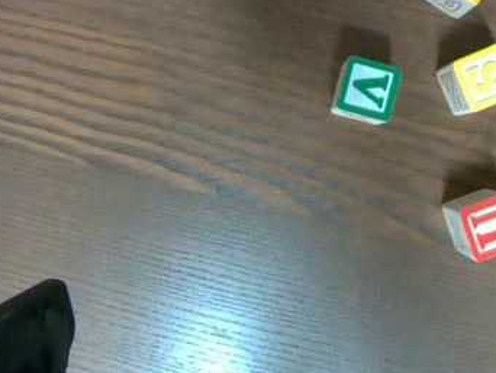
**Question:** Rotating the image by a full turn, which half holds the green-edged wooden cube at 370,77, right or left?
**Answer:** Right.

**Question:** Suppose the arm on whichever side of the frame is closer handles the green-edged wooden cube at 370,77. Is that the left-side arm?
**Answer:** No.

